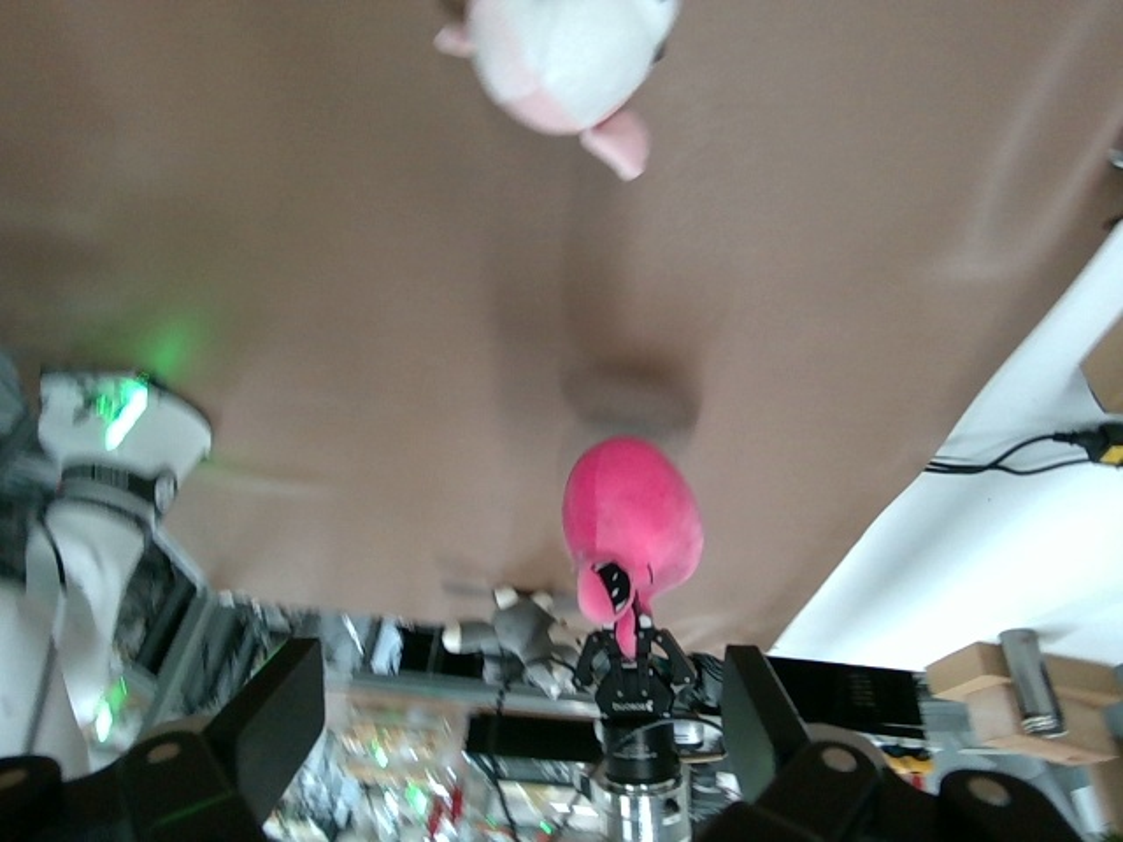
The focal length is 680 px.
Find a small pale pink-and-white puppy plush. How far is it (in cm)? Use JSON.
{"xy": [564, 65], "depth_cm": 36.4}
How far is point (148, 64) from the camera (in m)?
0.540
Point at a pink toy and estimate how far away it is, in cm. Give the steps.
Location: (629, 509)
Edges: (575, 557), (700, 531)
Size in pixels = sqrt((700 - 575)^2 + (557 - 531)^2) = 128 px
Actual size: about 12.9 cm
Distance from the camera = focal length * actual size / size in pixels = 680 * 12.9 / 128 = 68.5 cm
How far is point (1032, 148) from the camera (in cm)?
52.8
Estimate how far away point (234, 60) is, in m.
0.531
